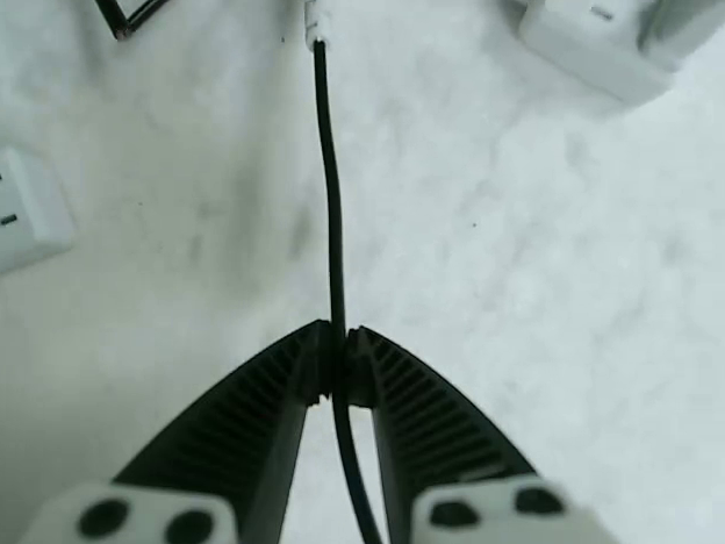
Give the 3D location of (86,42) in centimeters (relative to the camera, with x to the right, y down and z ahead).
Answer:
(-8.7, -7.3, 16.5)

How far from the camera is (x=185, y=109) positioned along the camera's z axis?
16.7 cm

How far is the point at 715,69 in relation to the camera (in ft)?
0.567

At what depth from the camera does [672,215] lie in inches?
6.84

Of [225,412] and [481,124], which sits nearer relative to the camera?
[225,412]

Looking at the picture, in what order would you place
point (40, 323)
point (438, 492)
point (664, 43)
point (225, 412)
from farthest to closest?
point (40, 323), point (664, 43), point (225, 412), point (438, 492)

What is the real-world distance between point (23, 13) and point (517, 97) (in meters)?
0.159

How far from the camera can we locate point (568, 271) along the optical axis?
173mm

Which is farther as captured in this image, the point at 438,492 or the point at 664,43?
the point at 664,43

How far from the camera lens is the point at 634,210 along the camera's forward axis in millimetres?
173

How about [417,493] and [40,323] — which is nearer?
[417,493]

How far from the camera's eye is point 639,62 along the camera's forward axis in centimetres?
15.3

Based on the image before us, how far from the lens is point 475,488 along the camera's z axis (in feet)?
0.257

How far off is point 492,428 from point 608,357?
0.098m

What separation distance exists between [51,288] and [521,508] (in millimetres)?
154

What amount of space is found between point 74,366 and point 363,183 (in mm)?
109

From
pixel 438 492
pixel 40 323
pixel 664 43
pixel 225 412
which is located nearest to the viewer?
pixel 438 492

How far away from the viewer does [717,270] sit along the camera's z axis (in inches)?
6.88

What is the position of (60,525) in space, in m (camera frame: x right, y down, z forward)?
(-0.040, 0.033, 0.069)

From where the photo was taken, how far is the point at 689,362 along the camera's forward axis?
0.175 m

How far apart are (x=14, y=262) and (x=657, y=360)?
0.682 ft

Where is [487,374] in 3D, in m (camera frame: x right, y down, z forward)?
(0.041, 0.033, 0.173)

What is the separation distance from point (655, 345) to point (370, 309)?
9.4 centimetres
